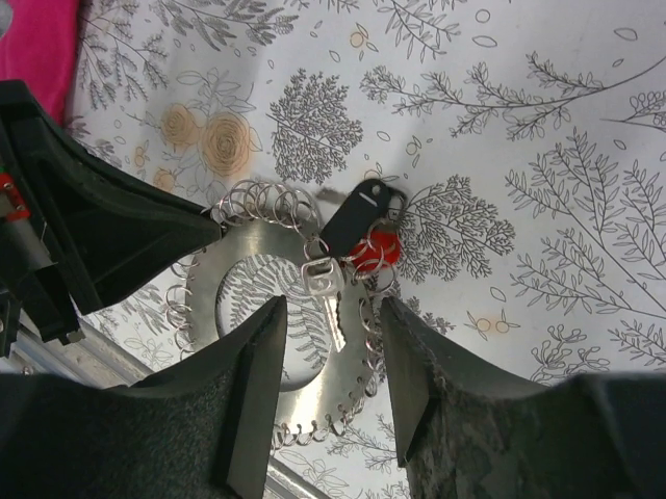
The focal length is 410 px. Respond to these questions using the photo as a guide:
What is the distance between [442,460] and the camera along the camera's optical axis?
0.221 feet

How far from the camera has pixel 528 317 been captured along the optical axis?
0.197m

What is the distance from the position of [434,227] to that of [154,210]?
5.59 inches

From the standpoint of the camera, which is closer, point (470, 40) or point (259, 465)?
point (259, 465)

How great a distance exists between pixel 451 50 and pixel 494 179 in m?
0.065

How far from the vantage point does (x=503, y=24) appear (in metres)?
0.184

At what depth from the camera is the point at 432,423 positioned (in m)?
0.072

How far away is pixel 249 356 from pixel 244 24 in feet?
0.708

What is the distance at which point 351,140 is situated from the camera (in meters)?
0.220

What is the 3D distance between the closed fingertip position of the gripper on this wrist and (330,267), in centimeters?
8.0

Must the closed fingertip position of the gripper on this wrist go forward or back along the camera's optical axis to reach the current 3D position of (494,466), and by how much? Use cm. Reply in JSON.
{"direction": "back", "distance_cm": 9.7}

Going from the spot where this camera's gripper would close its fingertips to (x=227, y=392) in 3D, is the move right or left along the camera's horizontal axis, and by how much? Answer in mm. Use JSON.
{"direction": "left", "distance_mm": 18}

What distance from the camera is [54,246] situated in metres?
0.161

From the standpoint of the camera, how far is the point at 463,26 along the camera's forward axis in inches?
7.49

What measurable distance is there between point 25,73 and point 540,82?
13.09 inches

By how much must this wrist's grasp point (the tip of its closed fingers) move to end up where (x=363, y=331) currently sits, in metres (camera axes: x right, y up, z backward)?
(0.016, -0.025, -0.082)

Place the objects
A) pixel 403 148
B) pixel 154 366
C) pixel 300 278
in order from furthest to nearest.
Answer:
pixel 154 366 → pixel 300 278 → pixel 403 148

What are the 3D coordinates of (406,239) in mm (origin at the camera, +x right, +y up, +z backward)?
(37, 8, -216)

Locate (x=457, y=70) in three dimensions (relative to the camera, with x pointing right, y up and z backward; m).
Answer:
(0.058, 0.088, -0.194)

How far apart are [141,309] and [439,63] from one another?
0.856 ft

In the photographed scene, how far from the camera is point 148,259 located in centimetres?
22.3

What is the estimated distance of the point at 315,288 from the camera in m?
0.236

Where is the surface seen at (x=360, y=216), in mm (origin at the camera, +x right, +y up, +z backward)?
(12, 19, -211)

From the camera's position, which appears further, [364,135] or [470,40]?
[364,135]

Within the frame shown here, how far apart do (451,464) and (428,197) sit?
15.9 centimetres

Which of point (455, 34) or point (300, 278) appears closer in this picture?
point (455, 34)

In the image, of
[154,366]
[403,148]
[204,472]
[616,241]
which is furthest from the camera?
[154,366]
